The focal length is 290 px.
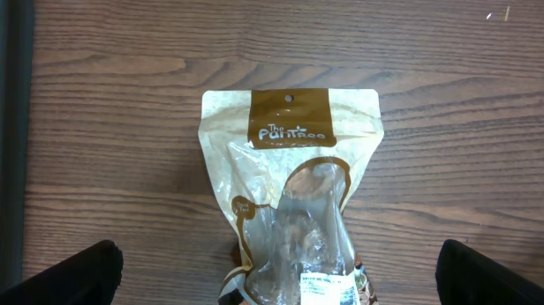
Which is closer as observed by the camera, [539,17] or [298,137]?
[298,137]

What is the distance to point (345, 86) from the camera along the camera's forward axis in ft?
0.85

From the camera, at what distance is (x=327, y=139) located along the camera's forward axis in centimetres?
22.6

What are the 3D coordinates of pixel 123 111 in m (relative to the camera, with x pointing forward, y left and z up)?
(0.260, 0.135, 0.037)

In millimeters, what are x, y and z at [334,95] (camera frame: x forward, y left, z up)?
(254, -55, 50)

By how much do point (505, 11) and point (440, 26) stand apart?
61mm

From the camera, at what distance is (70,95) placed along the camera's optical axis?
261 mm

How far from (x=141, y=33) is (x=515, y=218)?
1.244 feet

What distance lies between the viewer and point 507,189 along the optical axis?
257mm

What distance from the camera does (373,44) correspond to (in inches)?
10.18

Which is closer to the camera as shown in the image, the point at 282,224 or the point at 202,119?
the point at 282,224

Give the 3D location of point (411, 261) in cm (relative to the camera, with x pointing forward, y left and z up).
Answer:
(25.7, -12.7, -9.9)

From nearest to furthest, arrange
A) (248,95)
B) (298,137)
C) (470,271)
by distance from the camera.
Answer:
(470,271) < (298,137) < (248,95)

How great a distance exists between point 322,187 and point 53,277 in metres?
0.19

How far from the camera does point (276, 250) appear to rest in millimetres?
234

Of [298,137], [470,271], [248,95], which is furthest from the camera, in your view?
[248,95]

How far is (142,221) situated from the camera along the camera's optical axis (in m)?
0.26

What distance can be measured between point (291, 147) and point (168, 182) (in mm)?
119

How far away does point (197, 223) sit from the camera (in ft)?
0.85

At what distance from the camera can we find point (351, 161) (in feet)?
0.76

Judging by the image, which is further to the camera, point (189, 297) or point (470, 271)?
point (189, 297)

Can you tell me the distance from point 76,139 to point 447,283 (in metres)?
0.29

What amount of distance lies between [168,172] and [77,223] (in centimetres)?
9.7
